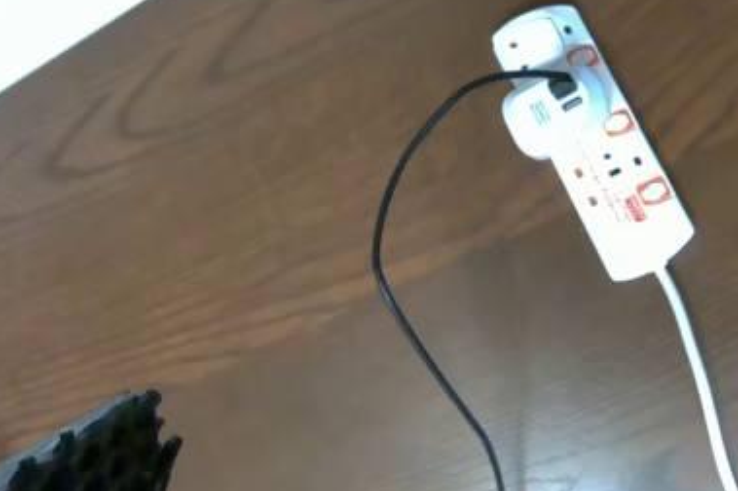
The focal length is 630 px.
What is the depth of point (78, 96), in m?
0.617
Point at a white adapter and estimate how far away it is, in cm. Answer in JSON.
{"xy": [571, 121], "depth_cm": 42.2}
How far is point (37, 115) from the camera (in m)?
0.630
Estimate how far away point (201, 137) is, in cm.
57.1
